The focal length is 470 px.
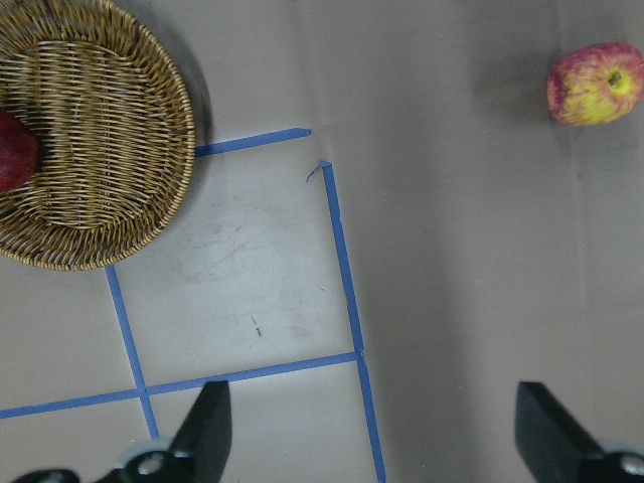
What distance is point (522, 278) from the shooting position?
47.5 centimetres

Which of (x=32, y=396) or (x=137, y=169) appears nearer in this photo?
(x=137, y=169)

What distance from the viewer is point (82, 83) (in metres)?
0.436

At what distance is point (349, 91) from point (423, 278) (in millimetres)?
197

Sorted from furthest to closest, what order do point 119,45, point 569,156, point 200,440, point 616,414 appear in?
point 616,414, point 569,156, point 119,45, point 200,440

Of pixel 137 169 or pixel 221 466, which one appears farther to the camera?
pixel 137 169

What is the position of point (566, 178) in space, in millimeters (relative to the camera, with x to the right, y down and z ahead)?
(229, -61, 457)

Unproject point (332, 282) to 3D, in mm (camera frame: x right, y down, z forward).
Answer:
(2, 42, 477)

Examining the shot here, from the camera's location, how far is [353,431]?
0.507m

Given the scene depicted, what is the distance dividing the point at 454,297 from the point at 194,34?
35.6 centimetres

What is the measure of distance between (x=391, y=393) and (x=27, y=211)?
41.0cm

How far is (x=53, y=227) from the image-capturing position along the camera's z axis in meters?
0.457

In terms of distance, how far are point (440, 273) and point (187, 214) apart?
0.259 metres

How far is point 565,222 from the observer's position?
465 mm

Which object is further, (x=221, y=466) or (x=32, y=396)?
(x=32, y=396)

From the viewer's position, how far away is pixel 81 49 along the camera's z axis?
0.431 meters

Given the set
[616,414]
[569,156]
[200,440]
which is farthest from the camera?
[616,414]

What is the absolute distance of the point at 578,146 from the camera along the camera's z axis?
0.451 meters

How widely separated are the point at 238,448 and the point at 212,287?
184 mm

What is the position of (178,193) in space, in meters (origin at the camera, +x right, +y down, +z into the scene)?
(-0.137, -0.043, 0.422)

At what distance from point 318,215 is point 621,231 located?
0.992ft

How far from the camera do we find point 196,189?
461mm

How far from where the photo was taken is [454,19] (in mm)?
429
